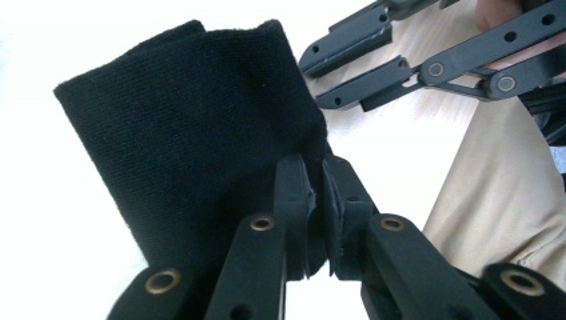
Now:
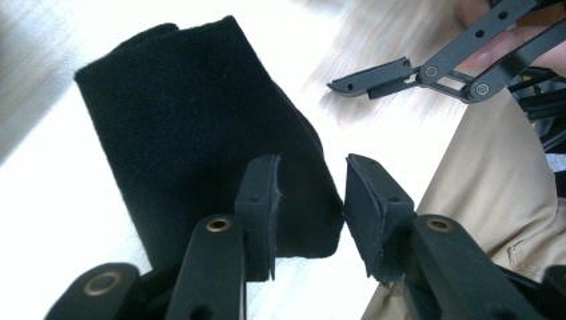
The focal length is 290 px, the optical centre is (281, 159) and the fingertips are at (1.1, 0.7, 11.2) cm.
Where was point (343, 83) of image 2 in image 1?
[329, 97]
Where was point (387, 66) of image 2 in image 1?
[379, 69]
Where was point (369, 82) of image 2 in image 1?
[360, 92]
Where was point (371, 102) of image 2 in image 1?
[367, 114]
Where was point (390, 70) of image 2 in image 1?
[383, 74]
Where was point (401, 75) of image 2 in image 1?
[398, 79]
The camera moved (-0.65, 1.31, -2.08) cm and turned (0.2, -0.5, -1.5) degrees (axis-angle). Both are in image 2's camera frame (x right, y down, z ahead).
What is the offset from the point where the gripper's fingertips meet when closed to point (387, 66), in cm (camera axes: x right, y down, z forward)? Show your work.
Match in image 1: (379, 69)
Lens distortion: small
Corrected for the turn = (379, 69) rotated by (-0.2, 0.5, 1.5) degrees = (384, 72)
Shift in y = 72 - 66 = 6 px, too small to triangulate
Estimated depth ≈ 13.7 cm
Right of the camera = (x - centre x) × depth / focal length = (387 - 281) × 13.7 / 290 = 5.0 cm
Down from the camera = (y - centre y) × depth / focal length = (66 - 159) × 13.7 / 290 = -4.4 cm
From the fingertips = (right, down, depth) - fingertips = (5.0, -4.4, 13.7) - (1.1, 0.7, 11.2) = (3.9, -5.1, 2.5) cm
Would the fingertips close on that exact spot? no
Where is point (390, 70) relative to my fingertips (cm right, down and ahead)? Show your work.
Match in image 1: (383, 74)
Lens distortion: small
Corrected for the turn = (383, 74) rotated by (-0.2, 0.5, 1.5) degrees = (388, 78)
Shift in y = 78 - 70 = 8 px, too small to triangulate
Estimated depth ≈ 13.7 cm
Right of the camera = (x - centre x) × depth / focal length = (390 - 281) × 13.7 / 290 = 5.1 cm
Down from the camera = (y - centre y) × depth / focal length = (70 - 159) × 13.7 / 290 = -4.2 cm
From the fingertips = (right, down, depth) - fingertips = (5.1, -4.2, 13.7) - (1.1, 0.7, 11.2) = (4.0, -4.9, 2.5) cm
Would the fingertips close on that exact spot? no
